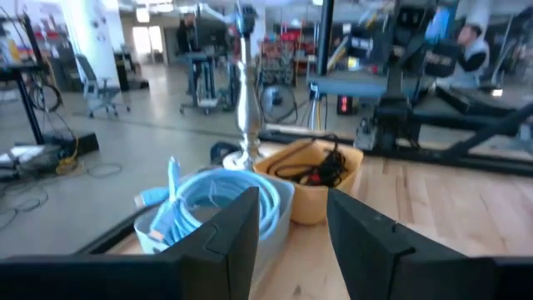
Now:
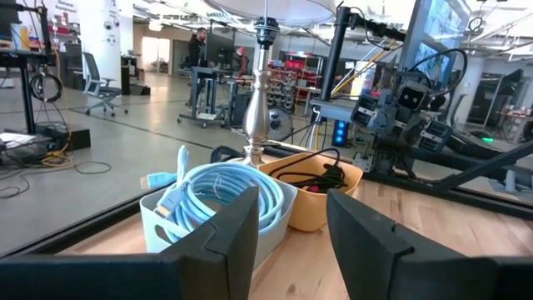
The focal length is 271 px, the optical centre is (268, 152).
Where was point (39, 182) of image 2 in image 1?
[57, 191]
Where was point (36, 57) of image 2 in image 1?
[29, 69]
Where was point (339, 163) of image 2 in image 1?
[338, 148]
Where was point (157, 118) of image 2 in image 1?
[160, 111]
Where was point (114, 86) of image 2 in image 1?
[112, 84]
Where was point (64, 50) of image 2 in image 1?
[57, 55]
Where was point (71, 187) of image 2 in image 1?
[87, 192]
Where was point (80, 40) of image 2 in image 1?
[70, 42]
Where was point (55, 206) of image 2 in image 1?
[76, 212]
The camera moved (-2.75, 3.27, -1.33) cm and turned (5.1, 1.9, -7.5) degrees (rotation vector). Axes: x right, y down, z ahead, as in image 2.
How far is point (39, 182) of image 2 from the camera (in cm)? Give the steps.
Match in image 1: (57, 191)
Lens distortion: small
Corrected for the turn = (57, 191) rotated by (-5.1, -1.9, 7.5) degrees = (34, 188)
Shift in y = 188 - 182 = 6 px, too small to triangulate
Depth: about 217.1 cm
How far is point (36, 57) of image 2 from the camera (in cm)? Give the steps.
Match in image 1: (29, 69)
Lens distortion: small
Corrected for the turn = (29, 69) rotated by (-5.1, -1.9, 7.5) degrees = (31, 62)
Shift in x = 31 - 36 = -5 px, too small to triangulate
Depth: about 218.4 cm
